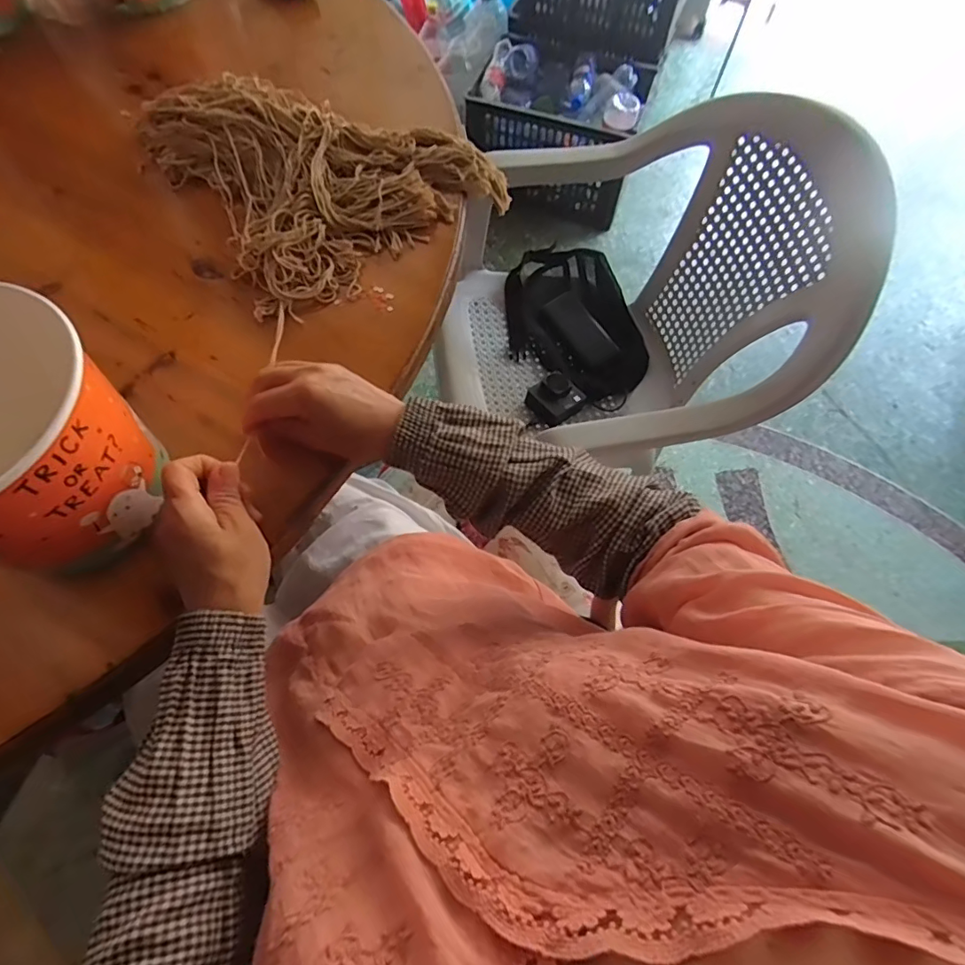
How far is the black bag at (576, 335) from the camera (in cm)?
92.8
